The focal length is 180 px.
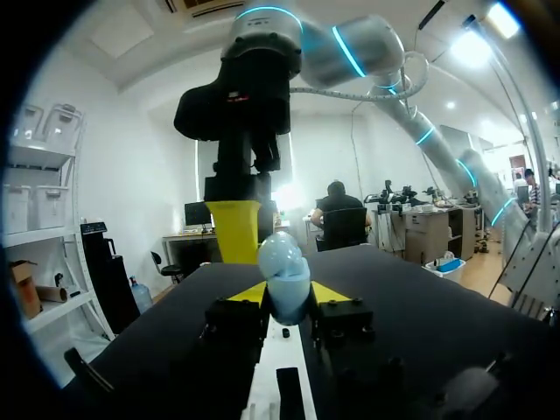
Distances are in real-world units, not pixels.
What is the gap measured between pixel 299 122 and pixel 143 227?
2.725 m

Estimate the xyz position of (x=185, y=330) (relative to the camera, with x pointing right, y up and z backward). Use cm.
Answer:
(-18.0, -20.4, -23.9)

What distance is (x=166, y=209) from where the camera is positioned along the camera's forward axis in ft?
7.134

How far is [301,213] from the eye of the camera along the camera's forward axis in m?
2.665

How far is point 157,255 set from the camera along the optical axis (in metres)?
1.474

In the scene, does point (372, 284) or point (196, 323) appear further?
point (372, 284)

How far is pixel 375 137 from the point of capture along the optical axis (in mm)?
2677

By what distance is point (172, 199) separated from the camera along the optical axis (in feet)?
7.655

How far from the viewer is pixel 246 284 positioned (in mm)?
456

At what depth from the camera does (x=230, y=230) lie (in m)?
0.124

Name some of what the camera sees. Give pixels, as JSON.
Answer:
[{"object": "pale blue earbud case", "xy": [286, 272]}]

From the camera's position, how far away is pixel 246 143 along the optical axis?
12.8cm

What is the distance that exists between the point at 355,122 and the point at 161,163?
3156 mm

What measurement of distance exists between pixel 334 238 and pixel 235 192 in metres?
1.442

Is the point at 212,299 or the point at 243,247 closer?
the point at 243,247

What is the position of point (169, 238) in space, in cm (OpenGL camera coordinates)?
(-152.9, -31.3, -200.2)

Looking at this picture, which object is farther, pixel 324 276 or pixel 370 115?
pixel 370 115

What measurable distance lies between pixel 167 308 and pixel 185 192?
2.800 meters
